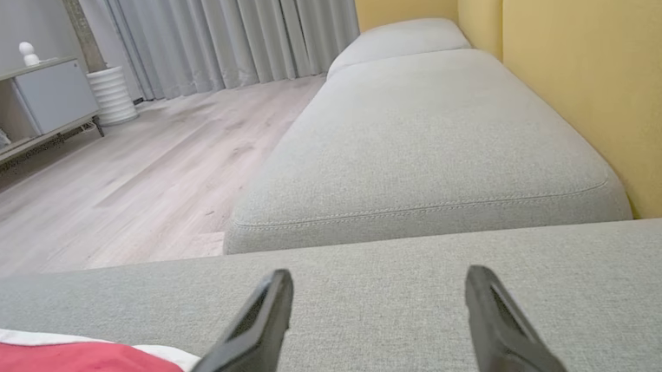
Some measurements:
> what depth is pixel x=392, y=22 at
110.9 in or so.
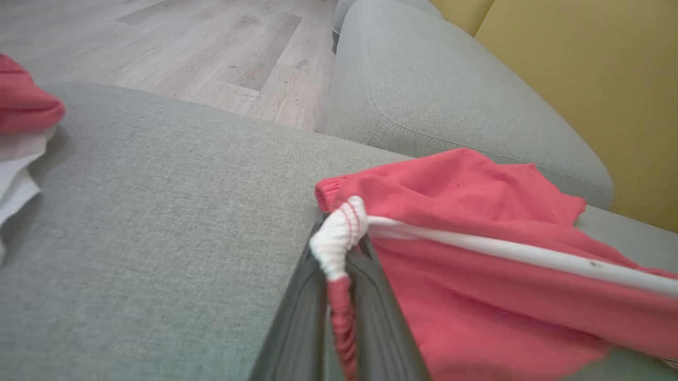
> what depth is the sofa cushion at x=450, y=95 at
18.2 in or so.
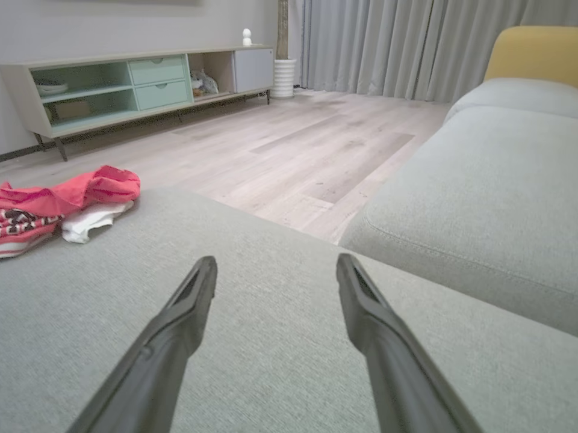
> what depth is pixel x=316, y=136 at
82.1 in or so.
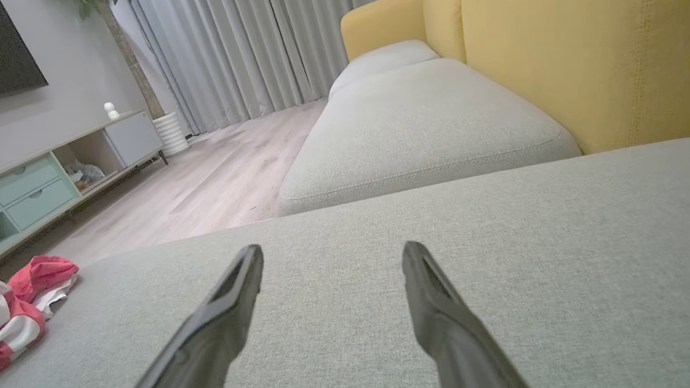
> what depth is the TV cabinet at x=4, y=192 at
67.9 in or so.
